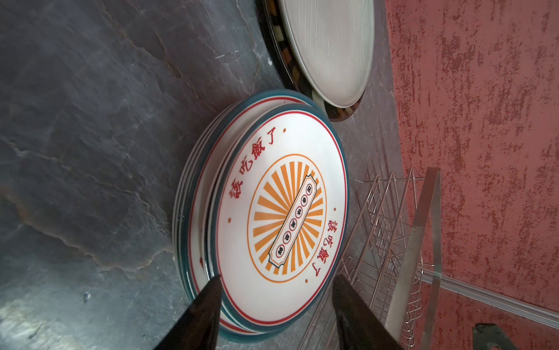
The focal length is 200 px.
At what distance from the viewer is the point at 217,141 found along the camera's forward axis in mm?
123

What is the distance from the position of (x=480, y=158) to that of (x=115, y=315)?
709 millimetres

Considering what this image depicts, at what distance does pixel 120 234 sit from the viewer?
0.392 ft

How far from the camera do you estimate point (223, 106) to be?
16.3cm

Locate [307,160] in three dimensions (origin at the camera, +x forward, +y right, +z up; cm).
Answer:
(19.2, 2.9, 1.2)

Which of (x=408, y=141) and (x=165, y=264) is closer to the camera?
(x=165, y=264)

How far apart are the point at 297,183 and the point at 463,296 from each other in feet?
3.119

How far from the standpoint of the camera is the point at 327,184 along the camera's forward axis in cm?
21.6

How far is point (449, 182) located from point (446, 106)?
0.214 meters

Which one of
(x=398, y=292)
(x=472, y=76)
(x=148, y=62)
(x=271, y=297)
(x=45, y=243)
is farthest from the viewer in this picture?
(x=472, y=76)

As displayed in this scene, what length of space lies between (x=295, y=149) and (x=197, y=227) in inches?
4.06

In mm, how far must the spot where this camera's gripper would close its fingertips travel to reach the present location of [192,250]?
53

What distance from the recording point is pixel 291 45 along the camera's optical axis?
0.172m

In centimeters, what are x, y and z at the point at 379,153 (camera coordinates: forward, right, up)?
(43.7, 22.7, 4.2)

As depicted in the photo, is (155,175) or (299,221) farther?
(299,221)

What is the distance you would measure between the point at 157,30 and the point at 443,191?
74.1cm

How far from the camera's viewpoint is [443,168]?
0.548 meters

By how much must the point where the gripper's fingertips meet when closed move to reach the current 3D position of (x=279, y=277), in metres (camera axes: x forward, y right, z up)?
(0.080, 0.003, -0.035)

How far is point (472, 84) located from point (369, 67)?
0.313 metres

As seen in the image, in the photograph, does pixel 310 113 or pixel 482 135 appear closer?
pixel 310 113

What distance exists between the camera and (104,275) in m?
0.115

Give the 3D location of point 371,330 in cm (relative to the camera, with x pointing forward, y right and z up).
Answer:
(6.3, 3.0, -4.7)

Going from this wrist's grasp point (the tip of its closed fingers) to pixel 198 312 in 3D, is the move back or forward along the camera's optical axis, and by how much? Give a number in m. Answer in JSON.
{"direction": "back", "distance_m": 0.023}

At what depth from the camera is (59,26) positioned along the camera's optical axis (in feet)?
0.319

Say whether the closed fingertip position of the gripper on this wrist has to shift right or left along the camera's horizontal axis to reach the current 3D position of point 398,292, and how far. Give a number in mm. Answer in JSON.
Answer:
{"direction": "right", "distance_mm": 117}

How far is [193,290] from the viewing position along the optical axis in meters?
0.116

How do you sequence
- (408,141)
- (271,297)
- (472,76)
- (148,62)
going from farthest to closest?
(408,141) → (472,76) → (271,297) → (148,62)
